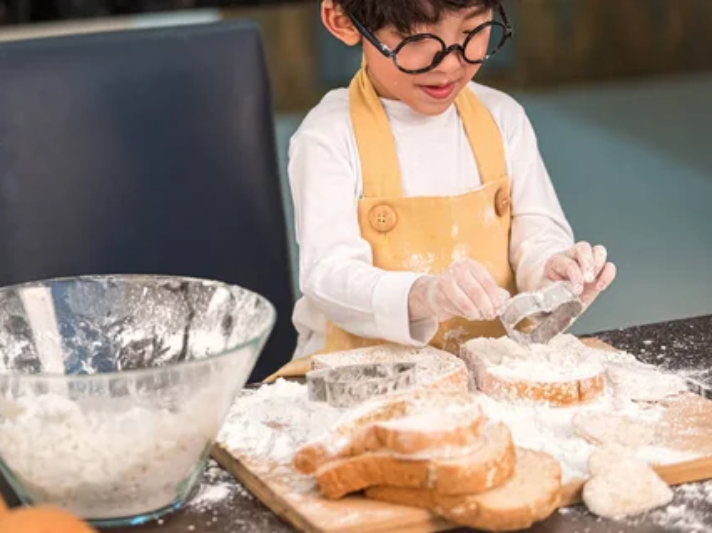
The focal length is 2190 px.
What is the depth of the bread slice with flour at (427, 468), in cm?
136.0
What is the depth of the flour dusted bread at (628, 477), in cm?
138.1
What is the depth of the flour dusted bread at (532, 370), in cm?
155.2
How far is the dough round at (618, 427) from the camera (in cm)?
146.1
